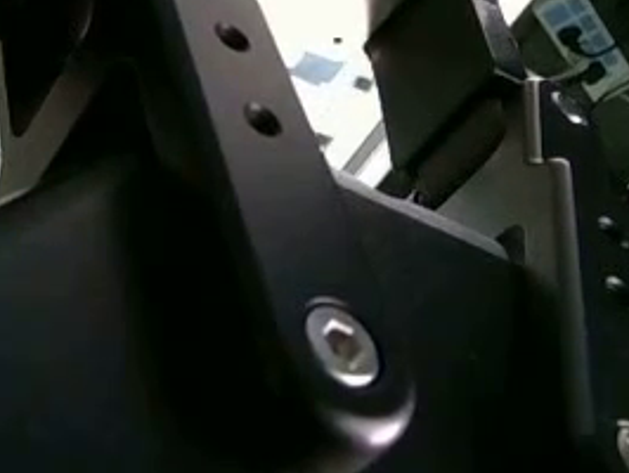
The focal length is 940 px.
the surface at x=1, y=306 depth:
6.6cm
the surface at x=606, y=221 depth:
10.8cm
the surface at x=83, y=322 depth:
7.0cm
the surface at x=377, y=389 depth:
7.1cm
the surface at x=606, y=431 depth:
8.3cm
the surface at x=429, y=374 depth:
8.6cm
